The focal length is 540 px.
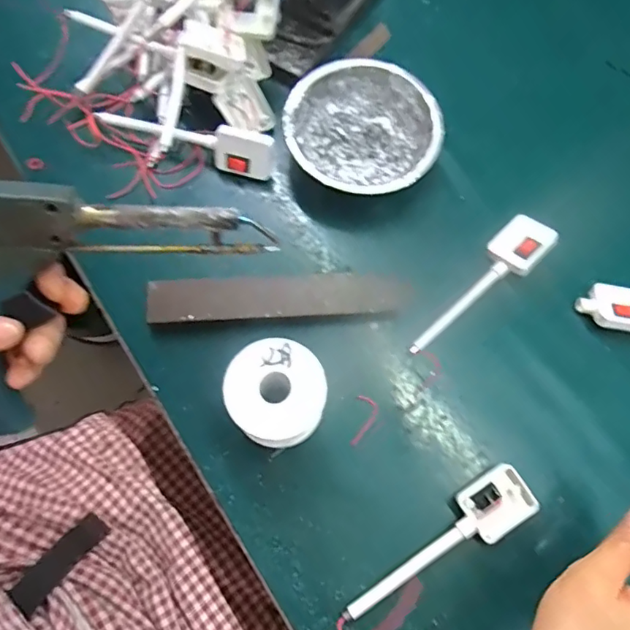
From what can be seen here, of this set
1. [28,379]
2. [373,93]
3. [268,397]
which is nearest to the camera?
[28,379]

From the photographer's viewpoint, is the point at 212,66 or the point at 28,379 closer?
the point at 28,379

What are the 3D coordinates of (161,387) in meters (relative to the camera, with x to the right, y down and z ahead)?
(-0.119, 0.057, 0.418)

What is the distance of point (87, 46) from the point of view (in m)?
0.519

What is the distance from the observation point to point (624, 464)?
1.333 ft

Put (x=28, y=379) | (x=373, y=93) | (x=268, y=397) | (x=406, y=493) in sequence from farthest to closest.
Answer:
(x=373, y=93) > (x=406, y=493) > (x=268, y=397) > (x=28, y=379)

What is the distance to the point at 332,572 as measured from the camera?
37.9 centimetres

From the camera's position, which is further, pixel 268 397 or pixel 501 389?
pixel 501 389

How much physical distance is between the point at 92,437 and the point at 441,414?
33.7 centimetres

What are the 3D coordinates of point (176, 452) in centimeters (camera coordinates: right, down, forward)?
(-13.5, 13.4, 52.4)

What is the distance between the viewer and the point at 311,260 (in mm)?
447

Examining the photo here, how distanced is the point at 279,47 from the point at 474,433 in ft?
1.272

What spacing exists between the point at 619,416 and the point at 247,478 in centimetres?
29.2

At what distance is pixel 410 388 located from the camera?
1.371 feet

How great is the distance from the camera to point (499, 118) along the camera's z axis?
50.1cm

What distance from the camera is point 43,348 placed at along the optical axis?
29.5 cm

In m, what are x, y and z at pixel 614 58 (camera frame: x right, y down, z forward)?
(0.292, -0.250, 0.524)

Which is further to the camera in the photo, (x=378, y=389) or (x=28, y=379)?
(x=378, y=389)

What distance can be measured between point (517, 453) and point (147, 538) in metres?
0.331

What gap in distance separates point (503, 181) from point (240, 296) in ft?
0.843

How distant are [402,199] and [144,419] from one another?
332 millimetres

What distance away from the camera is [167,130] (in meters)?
0.437

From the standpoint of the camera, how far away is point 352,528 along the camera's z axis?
0.389 metres
